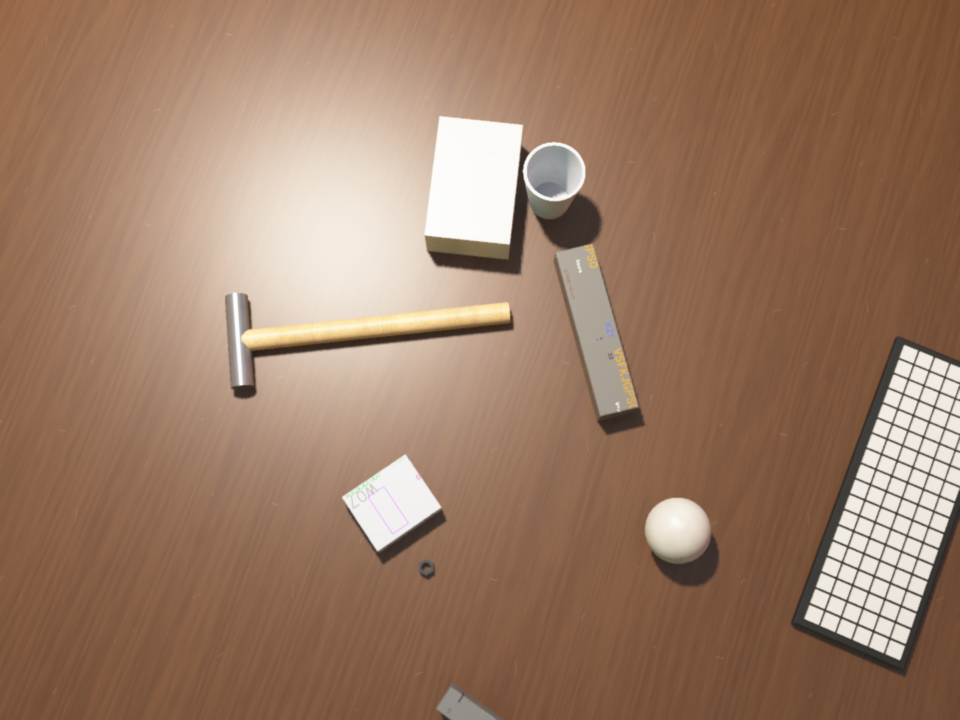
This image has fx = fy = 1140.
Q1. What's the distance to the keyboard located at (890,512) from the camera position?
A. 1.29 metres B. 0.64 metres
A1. A

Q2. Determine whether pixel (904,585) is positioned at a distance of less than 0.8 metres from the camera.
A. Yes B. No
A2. B

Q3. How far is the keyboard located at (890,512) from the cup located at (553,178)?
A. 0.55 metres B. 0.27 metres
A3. A

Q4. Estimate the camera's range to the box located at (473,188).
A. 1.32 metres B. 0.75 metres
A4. A

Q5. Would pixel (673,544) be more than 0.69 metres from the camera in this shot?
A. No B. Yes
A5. B

